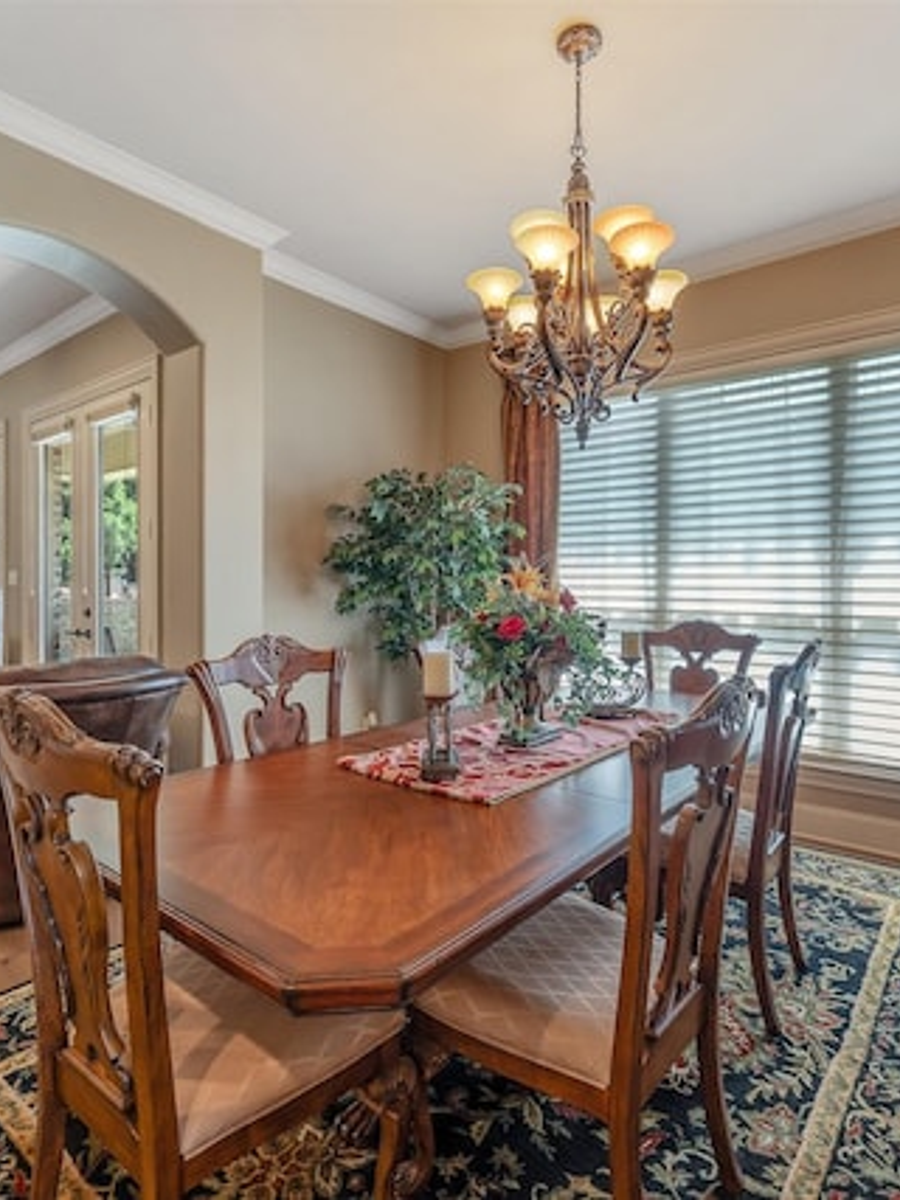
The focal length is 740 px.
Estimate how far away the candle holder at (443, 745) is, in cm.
185.8
